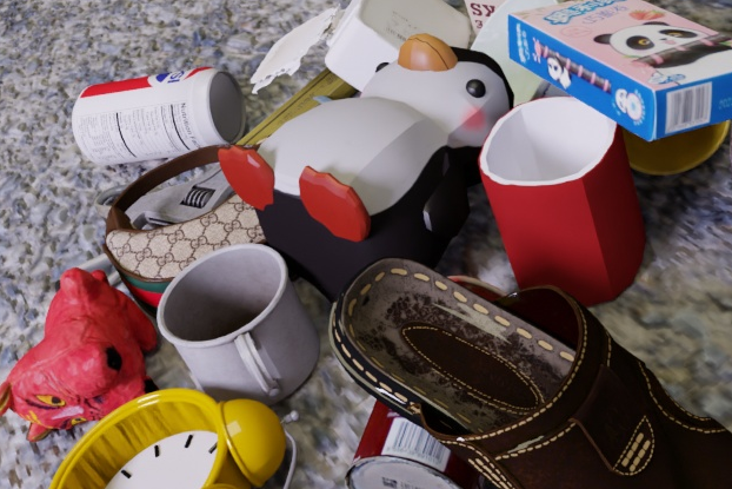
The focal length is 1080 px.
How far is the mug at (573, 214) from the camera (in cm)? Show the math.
Endpoints: (578, 100), (579, 302)
Real span ≈ 12.3 cm
Span in the image = sqrt((579 - 578)^2 + (302 - 100)^2) = 202 px
Depth = focal length * real span / span in the image = 1080 * 12.3 / 202 = 65.8 cm
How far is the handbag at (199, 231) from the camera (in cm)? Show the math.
Endpoints: (123, 284), (250, 205)
Real span ≈ 10.6 cm
Span in the image = sqrt((250 - 123)^2 + (284 - 205)^2) = 150 px
Depth = focal length * real span / span in the image = 1080 * 10.6 / 150 = 76.3 cm
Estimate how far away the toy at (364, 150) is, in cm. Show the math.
Endpoints: (265, 241), (511, 96)
Real span ≈ 18.3 cm
Span in the image = sqrt((511 - 265)^2 + (241 - 96)^2) = 286 px
Depth = focal length * real span / span in the image = 1080 * 18.3 / 286 = 69.1 cm
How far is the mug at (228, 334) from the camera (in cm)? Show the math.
Endpoints: (207, 254), (277, 404)
Real span ≈ 10.1 cm
Span in the image = sqrt((277 - 207)^2 + (404 - 254)^2) = 166 px
Depth = focal length * real span / span in the image = 1080 * 10.1 / 166 = 65.7 cm
